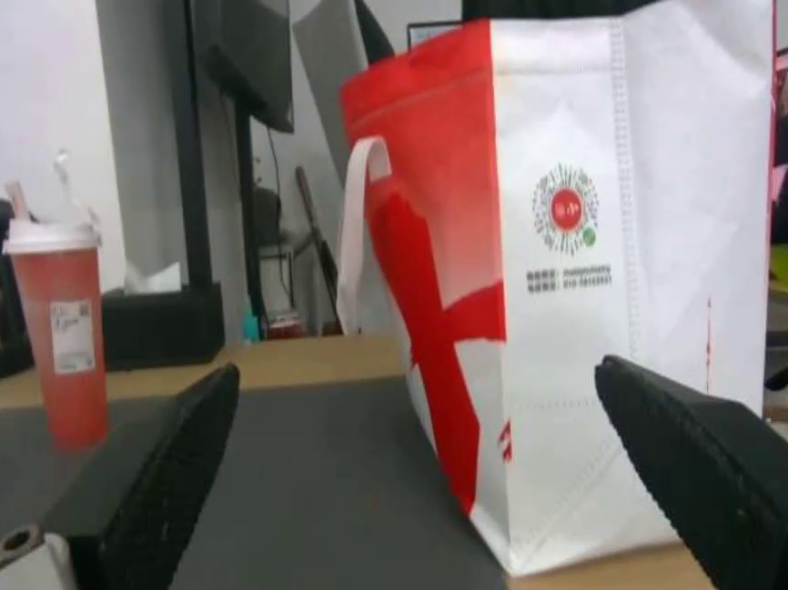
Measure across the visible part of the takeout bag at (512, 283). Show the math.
True size ≈ 29.8 cm
Opposite edges: (340, 280), (766, 289)
Size in the image = √((766 - 340)² + (289 - 280)²) = 426 px
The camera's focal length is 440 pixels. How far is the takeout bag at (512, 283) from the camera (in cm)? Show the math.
Distance = focal length × true size / size in the image = 440 × 29.8 / 426 = 30.8 cm
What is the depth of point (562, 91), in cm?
28.1
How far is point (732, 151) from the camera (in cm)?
28.6
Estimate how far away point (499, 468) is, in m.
0.288
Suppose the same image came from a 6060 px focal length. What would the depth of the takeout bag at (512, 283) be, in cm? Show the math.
Distance = focal length × true size / size in the image = 6060 × 29.8 / 426 = 423.9 cm
